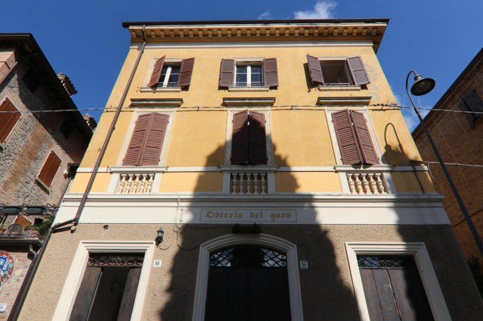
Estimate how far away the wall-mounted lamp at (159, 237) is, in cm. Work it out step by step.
Edge pixels: (161, 227), (158, 244)
Actual size ≈ 38.6 cm
Size in the image = √((161 - 158)² + (244 - 227)²) = 17 px
Focal length ≈ 290 px
Depth = focal length × actual size / size in the image = 290 × 38.6 / 17 = 658.5 cm
